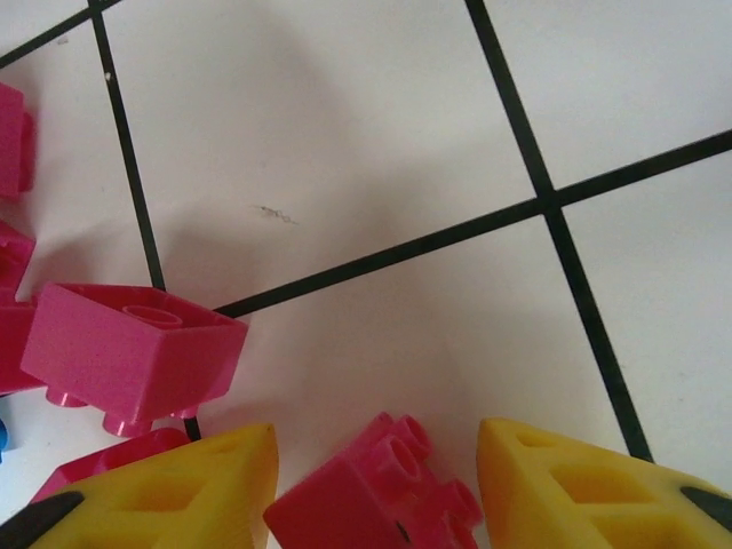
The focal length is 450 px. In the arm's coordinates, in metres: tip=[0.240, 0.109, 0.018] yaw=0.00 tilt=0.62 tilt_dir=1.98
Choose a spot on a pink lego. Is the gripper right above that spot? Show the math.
Pink lego: at (138, 353)
Going straight down, the gripper lands at: (375, 446)
Error right in the image ≈ -0.041 m
Error up in the image ≈ 0.021 m
Image right, in the arm's axes = (cos(yaw), sin(yaw)) = (cos(0.00), sin(0.00)) = (1.000, 0.000)
Image up, in the arm's axes = (-sin(yaw), cos(yaw)) = (0.000, 1.000)
Move = error right × image right + error up × image up = -0.041 × (1.000, 0.000) + 0.021 × (0.000, 1.000) = (-0.041, 0.021) m
Goal = tip + move = (0.240, 0.109) + (-0.041, 0.021) = (0.199, 0.130) m
Distance to move = √((-0.041)² + 0.021²) = 0.046 m
Lined up (within 0.02 m)? 0.046 ≥ 0.02, so no
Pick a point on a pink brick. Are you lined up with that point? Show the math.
Pink brick: at (158, 440)
Going straight down, the gripper lands at: (375, 446)
Error right in the image ≈ -0.054 m
Error up in the image ≈ -0.002 m
Image right, in the arm's axes = (cos(yaw), sin(yaw)) = (cos(0.00), sin(0.00)) = (1.000, 0.000)
Image up, in the arm's axes = (-sin(yaw), cos(yaw)) = (0.000, 1.000)
Move = error right × image right + error up × image up = -0.054 × (1.000, 0.000) + (-0.002) × (0.000, 1.000) = (-0.054, -0.002) m
Goal = tip + move = (0.240, 0.109) + (-0.054, -0.002) = (0.186, 0.107) m
Distance to move = √((-0.054)² + (-0.002)²) = 0.054 m
Lined up (within 0.02 m)? 0.054 ≥ 0.02, so no
